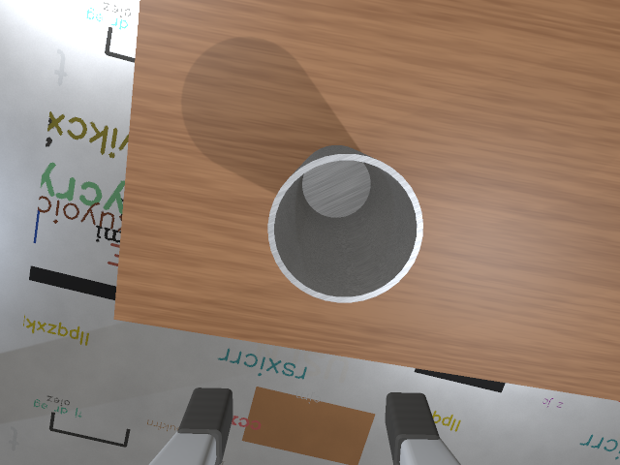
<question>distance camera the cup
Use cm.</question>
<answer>35.8</answer>
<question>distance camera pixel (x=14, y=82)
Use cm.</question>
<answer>35.5</answer>
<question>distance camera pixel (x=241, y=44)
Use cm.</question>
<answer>34.7</answer>
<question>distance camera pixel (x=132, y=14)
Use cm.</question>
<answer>34.3</answer>
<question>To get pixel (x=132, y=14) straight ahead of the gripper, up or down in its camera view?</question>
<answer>up</answer>
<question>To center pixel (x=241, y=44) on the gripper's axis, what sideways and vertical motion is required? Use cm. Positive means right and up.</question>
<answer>[-4.6, +8.9]</answer>
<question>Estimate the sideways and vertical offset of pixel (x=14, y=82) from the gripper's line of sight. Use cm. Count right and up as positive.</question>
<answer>[-19.4, +6.6]</answer>
